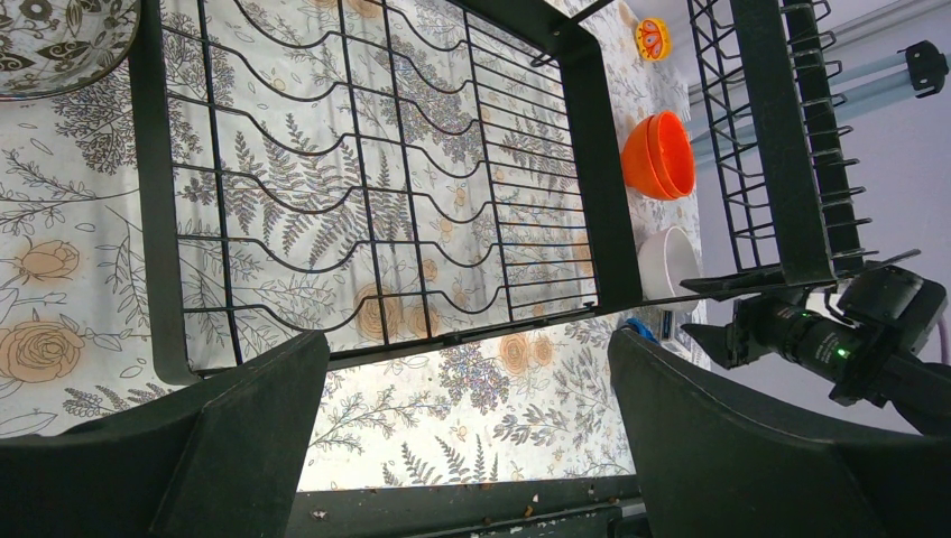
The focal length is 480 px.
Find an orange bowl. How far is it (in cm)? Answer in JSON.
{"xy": [642, 178], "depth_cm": 61.2}
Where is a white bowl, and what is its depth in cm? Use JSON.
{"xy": [668, 266], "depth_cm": 62.2}
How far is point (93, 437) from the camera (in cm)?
6.1
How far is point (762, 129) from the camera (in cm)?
21.2
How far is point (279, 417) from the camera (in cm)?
11.1
